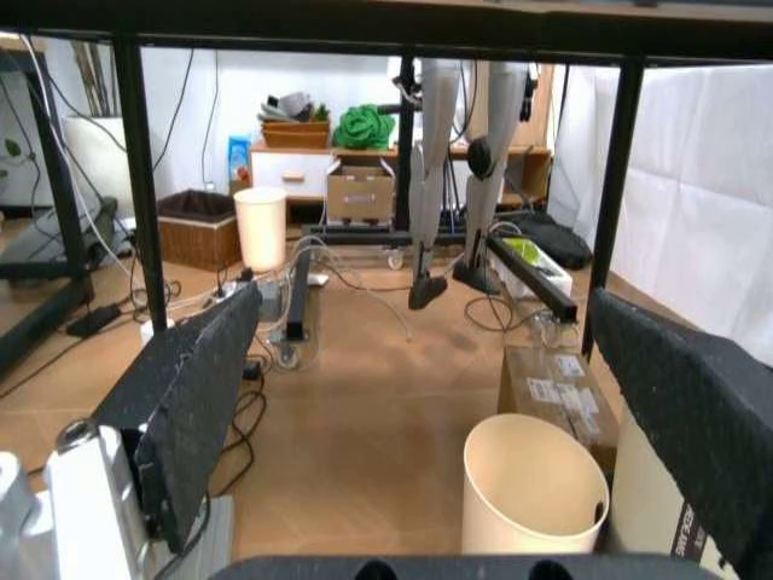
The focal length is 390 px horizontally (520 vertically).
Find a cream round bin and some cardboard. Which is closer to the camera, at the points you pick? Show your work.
Cream round bin: pixel (259, 204), depth ≈ 176.4 cm
Cardboard: pixel (548, 386), depth ≈ 89.6 cm
Depths: 89.6 < 176.4
Closer: cardboard
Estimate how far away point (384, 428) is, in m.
1.09
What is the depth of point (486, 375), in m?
1.30
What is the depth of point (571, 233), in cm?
221.3
